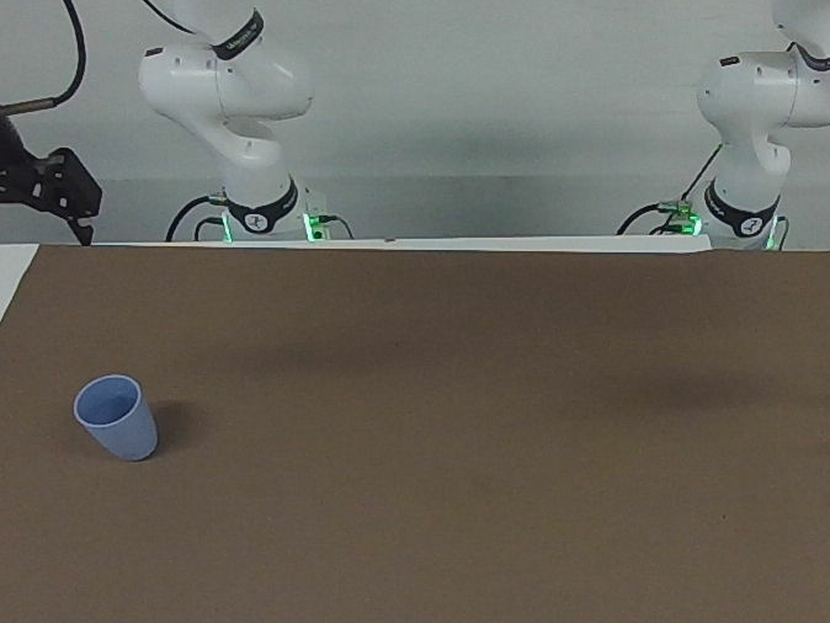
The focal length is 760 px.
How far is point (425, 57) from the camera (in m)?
1.626
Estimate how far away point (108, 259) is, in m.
1.212
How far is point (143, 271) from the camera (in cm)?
120.4
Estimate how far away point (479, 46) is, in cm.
161.0
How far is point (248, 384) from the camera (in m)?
1.075
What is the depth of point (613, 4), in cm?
154.7
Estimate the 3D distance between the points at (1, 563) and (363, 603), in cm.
44.4
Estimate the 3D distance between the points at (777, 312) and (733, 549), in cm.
41.9
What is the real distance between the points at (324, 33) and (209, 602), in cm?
120.6
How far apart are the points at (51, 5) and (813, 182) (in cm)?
176.5
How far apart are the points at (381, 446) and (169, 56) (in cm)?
63.5
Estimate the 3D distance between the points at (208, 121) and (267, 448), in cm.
50.9
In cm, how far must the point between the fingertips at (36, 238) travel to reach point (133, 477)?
37.6
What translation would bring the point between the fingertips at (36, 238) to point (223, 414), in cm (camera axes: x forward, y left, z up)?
32.9, -6.0, -17.4
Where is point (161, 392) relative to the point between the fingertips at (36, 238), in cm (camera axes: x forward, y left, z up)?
35.1, 3.5, -14.3
